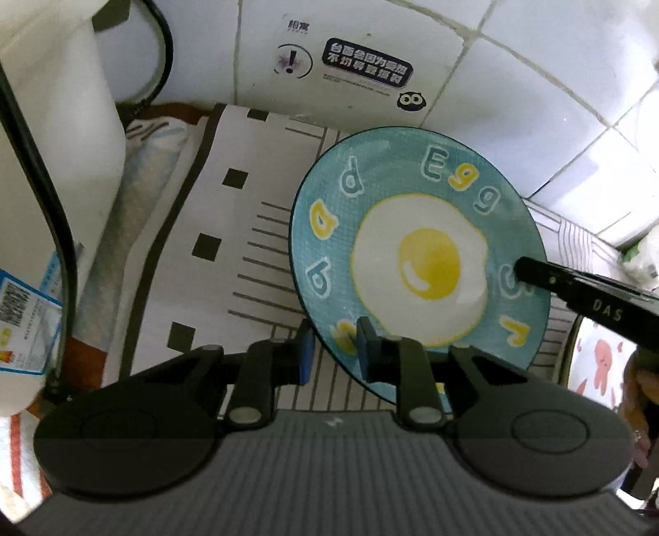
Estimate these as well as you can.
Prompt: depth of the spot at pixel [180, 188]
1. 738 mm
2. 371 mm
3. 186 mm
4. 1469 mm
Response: 3

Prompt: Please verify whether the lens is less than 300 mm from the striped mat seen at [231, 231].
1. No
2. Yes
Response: 2

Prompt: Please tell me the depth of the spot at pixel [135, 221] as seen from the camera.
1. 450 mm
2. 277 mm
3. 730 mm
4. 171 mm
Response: 4

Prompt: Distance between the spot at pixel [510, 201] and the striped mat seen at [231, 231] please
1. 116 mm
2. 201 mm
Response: 2

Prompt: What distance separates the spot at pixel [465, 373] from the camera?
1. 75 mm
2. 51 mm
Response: 1

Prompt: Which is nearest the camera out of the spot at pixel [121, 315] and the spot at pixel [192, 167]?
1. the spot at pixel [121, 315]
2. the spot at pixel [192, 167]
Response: 1

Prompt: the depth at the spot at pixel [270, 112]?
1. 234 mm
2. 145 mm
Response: 1

